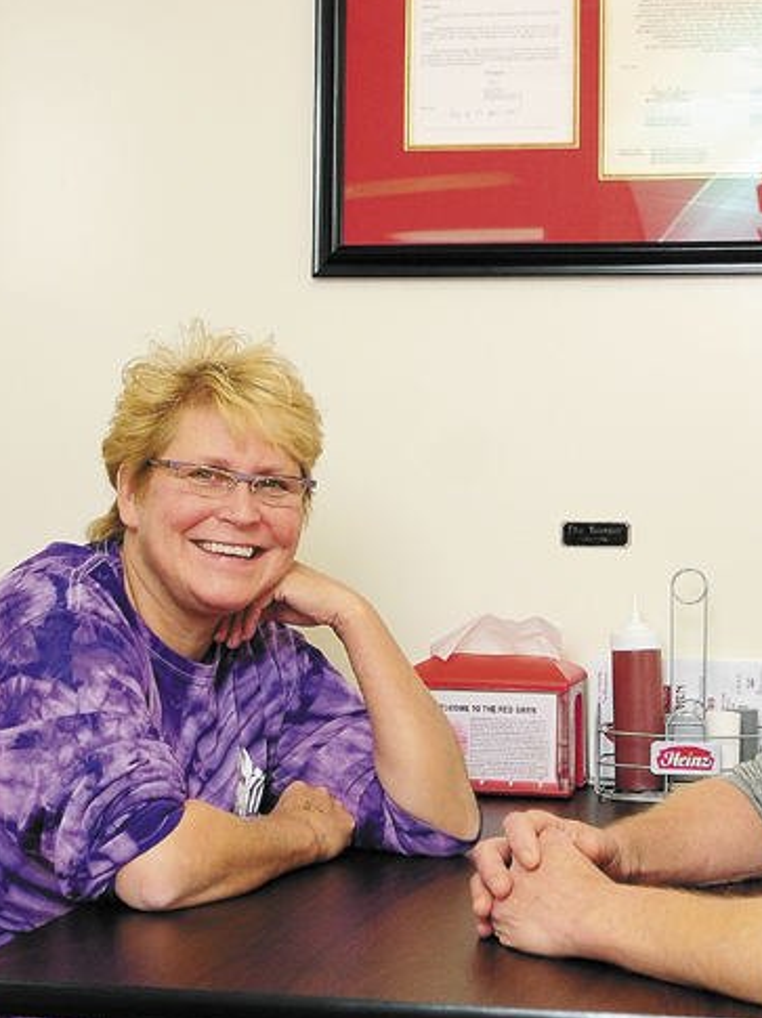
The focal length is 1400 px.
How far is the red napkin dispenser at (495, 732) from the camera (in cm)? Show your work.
Edge pixels: (418, 674), (586, 674)
Actual size ≈ 23.4 cm
Apparent size = 586 − 418 = 168 px
Distance = focal length × actual size ÷ apparent size = 1400 × 23.4 ÷ 168 = 195.0 cm
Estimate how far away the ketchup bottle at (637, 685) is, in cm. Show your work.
Edge pixels: (633, 602), (640, 792)
Actual size ≈ 26.5 cm
Apparent size = √((640 − 633)² + (792 − 602)²) = 190 px
Distance = focal length × actual size ÷ apparent size = 1400 × 26.5 ÷ 190 = 195.3 cm
